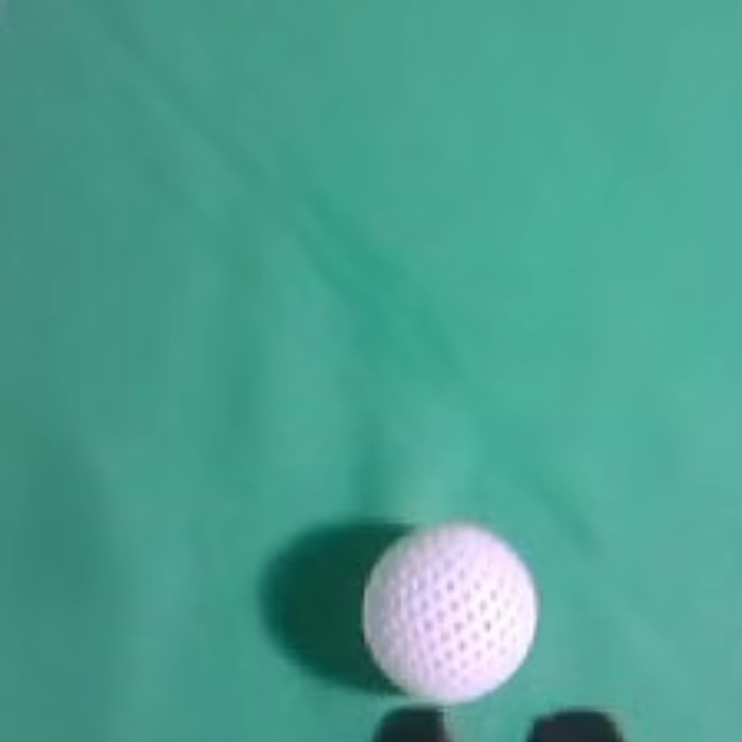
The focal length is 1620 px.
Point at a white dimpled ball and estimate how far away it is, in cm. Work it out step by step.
Position in the image: (448, 594)
Opposite edges: (450, 525), (450, 700)
Apparent size = 700 - 525 = 175 px
Actual size ≈ 4.1 cm
Depth = focal length * actual size / apparent size = 1620 * 4.1 / 175 = 38.0 cm
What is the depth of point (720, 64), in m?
0.44
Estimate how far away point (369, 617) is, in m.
0.37
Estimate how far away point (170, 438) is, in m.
0.41
